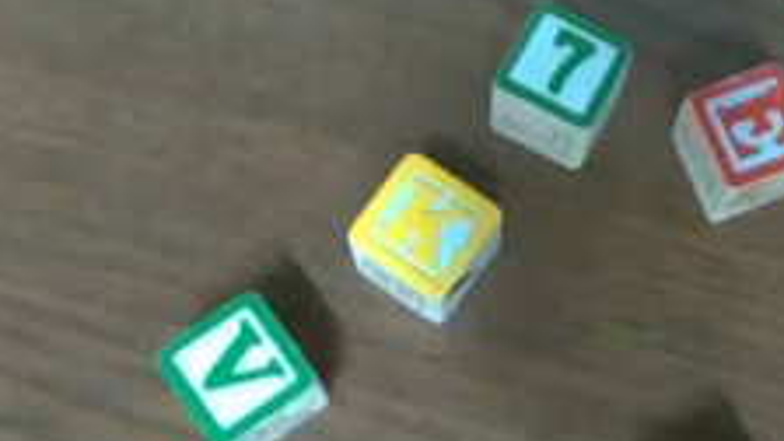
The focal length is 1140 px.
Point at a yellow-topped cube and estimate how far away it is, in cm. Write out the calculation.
Position in the image: (425, 232)
Endpoints: (389, 290), (461, 182)
Size in the image = √((461 − 389)² + (290 − 182)²) = 130 px
Real size ≈ 3.4 cm
Depth = focal length × real size / size in the image = 1140 × 3.4 / 130 = 29.8 cm
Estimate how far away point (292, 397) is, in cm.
28.4
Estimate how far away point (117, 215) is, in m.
0.321
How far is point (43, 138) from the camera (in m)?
0.324
